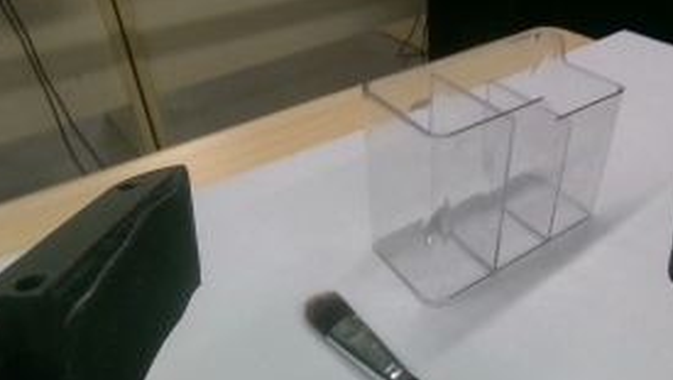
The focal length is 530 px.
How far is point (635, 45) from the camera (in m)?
0.536
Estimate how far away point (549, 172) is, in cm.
26.6
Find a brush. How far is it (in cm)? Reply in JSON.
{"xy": [382, 364], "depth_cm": 23.2}
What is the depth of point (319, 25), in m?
1.643
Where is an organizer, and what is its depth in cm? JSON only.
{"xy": [493, 172], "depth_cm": 24.0}
